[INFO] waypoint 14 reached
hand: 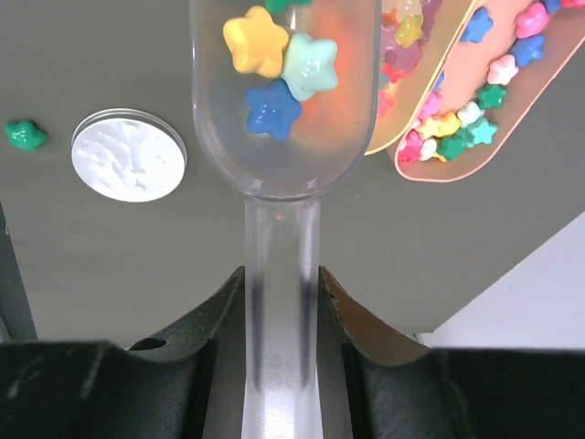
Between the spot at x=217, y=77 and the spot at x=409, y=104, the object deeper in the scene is the spot at x=409, y=104.
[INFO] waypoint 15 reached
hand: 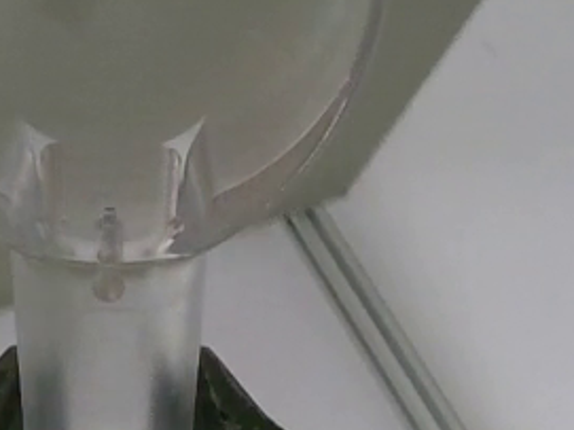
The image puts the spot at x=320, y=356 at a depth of 72 cm.
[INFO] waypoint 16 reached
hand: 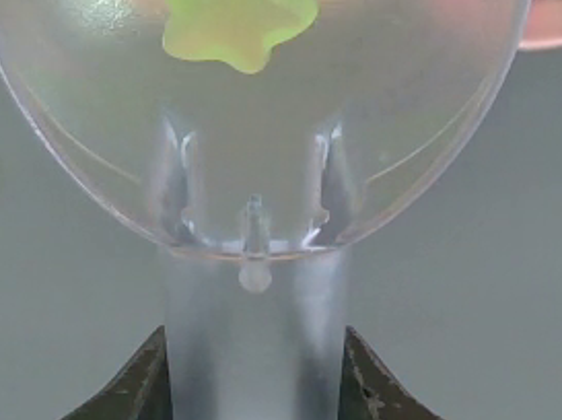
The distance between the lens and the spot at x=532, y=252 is 39 cm.
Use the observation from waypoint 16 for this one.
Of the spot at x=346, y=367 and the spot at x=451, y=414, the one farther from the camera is the spot at x=451, y=414.
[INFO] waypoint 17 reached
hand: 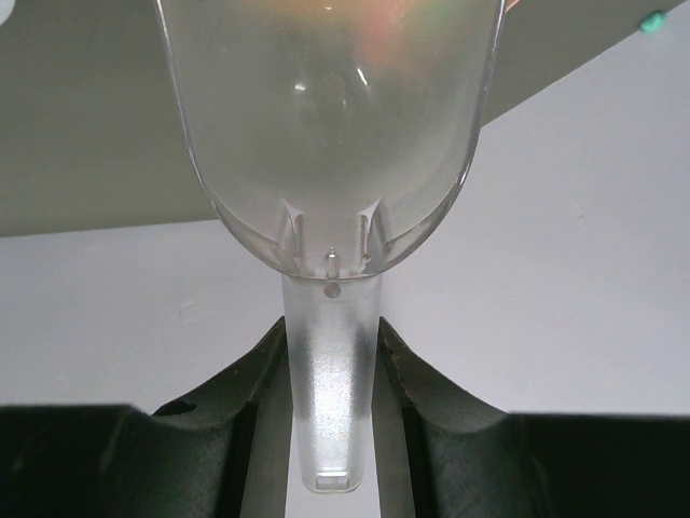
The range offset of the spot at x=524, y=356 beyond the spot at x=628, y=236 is 12 cm.
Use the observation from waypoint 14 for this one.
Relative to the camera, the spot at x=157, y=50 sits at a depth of 24 cm.
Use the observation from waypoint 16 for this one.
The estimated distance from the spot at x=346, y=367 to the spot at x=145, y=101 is 5 cm.
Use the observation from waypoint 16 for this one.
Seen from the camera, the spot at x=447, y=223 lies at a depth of 36 cm.
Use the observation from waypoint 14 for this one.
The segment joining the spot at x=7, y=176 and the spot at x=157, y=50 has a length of 16 cm.
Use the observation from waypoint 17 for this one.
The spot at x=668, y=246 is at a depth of 49 cm.
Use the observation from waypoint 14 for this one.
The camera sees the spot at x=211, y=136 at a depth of 11 cm.
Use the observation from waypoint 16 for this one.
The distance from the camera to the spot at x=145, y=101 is 10 cm.
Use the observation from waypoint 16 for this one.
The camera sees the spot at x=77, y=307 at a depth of 35 cm.
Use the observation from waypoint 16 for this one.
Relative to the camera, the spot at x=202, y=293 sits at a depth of 11 cm.
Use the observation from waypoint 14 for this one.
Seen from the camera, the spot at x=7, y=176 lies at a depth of 28 cm.
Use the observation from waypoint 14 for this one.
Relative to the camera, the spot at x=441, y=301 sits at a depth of 65 cm.
